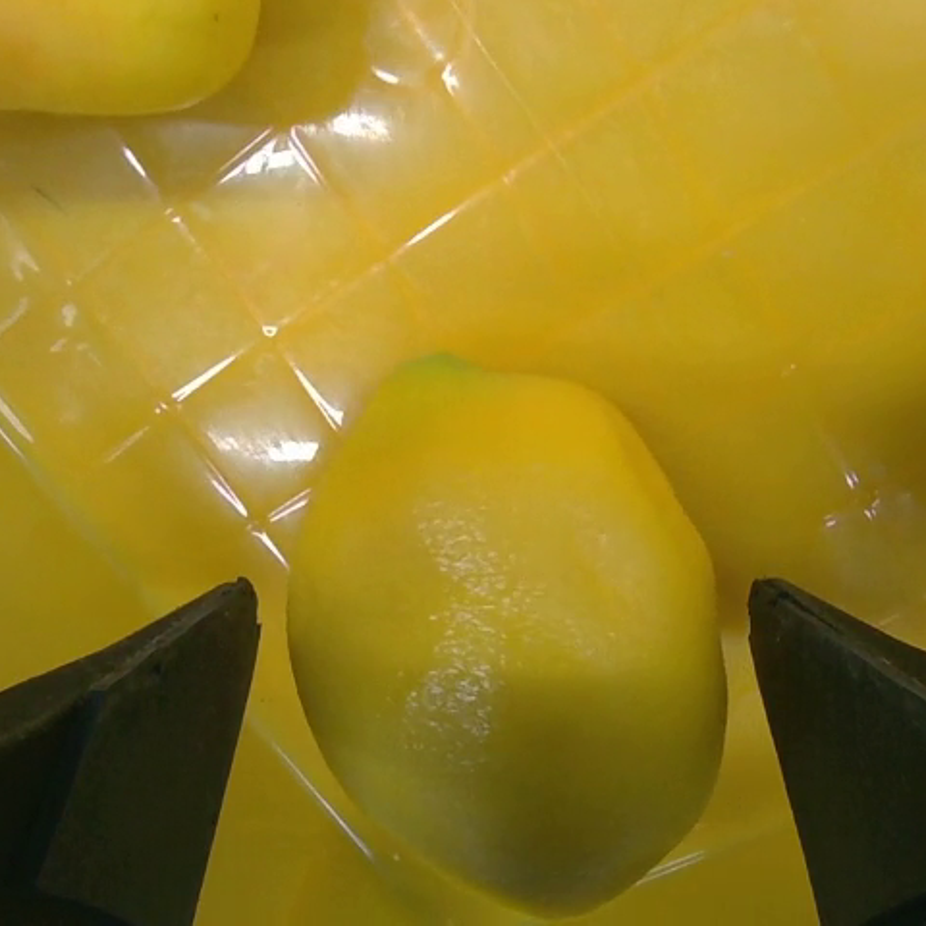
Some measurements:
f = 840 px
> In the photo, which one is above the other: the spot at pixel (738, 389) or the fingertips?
the spot at pixel (738, 389)
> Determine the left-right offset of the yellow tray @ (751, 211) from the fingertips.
right by 4.1 cm
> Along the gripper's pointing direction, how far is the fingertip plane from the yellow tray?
about 4.2 cm
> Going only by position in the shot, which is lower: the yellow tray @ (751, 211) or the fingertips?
the fingertips
